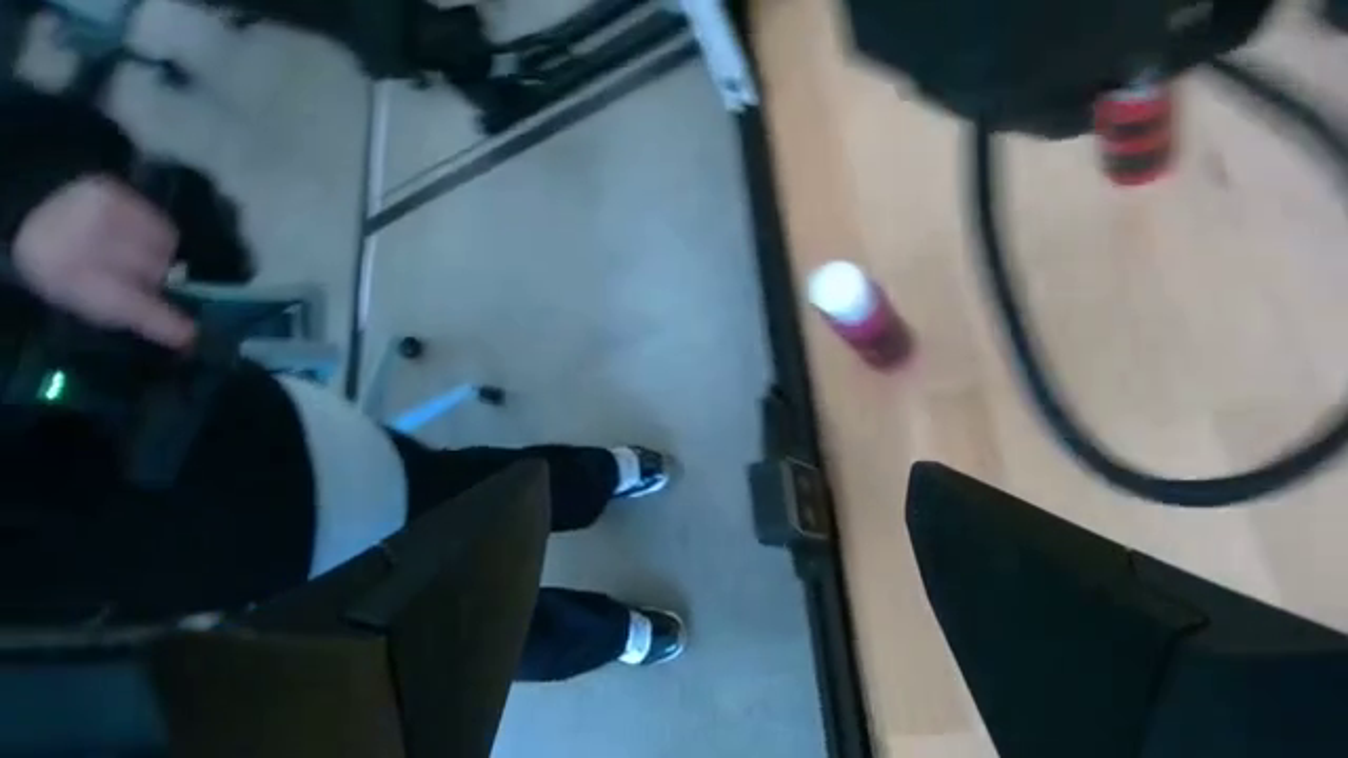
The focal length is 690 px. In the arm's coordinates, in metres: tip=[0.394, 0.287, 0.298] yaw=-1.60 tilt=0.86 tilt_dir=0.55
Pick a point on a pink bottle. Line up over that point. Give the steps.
Pink bottle: pixel (849, 297)
Spot straight below the gripper: (1013, 570)
Offset right in the picture ≈ -0.044 m
Offset up in the picture ≈ 0.128 m
Picture right, in the arm's axes = (cos(yaw), sin(yaw)) = (cos(-1.60), sin(-1.60)) = (-0.029, -1.000)
Picture up, in the arm's axes = (-sin(yaw), cos(yaw)) = (1.000, -0.029)
Move = offset right × picture right + offset up × picture up = -0.044 × (-0.029, -1.000) + 0.128 × (1.000, -0.029) = (0.129, 0.040) m
New position = tip + move = (0.394, 0.287) + (0.129, 0.040) = (0.523, 0.327) m
Distance to move = √(0.129² + 0.040²) = 0.135 m
Lined up to begin with (within 0.02 m)? 0.135 ≥ 0.02, so no
